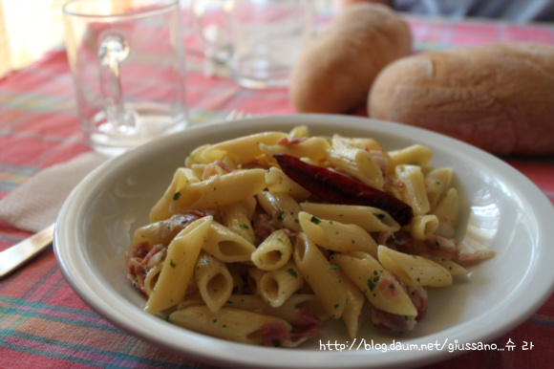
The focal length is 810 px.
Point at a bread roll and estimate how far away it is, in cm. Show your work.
Position in the image: (348, 58)
Edges: (295, 107), (395, 13)
Apparent size = sqrt((395 - 295)**2 + (107 - 13)**2) = 137 px
Real size ~ 9.8 cm
Distance = focal length * real size / apparent size = 810 * 9.8 / 137 = 57.9 cm
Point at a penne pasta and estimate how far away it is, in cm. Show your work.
Position in the image: (297, 237)
Edges: (128, 254), (492, 251)
Apparent size = sqrt((492 - 128)**2 + (254 - 251)**2) = 364 px
Real size ~ 17.0 cm
Distance = focal length * real size / apparent size = 810 * 17.0 / 364 = 37.8 cm
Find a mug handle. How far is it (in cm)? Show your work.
Position in the image: (113, 82)
Edges: (109, 33), (121, 133)
Apparent size = sqrt((121 - 109)**2 + (133 - 33)**2) = 101 px
Real size ~ 6.3 cm
Distance = focal length * real size / apparent size = 810 * 6.3 / 101 = 50.5 cm
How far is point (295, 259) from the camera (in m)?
0.368
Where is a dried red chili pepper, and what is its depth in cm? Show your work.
Position in the image: (342, 187)
Edges: (273, 157), (413, 215)
Apparent size = sqrt((413 - 273)**2 + (215 - 157)**2) = 152 px
Real size ~ 7.4 cm
Distance = focal length * real size / apparent size = 810 * 7.4 / 152 = 39.4 cm
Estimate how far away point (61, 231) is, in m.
0.365
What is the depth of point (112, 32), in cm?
50.3
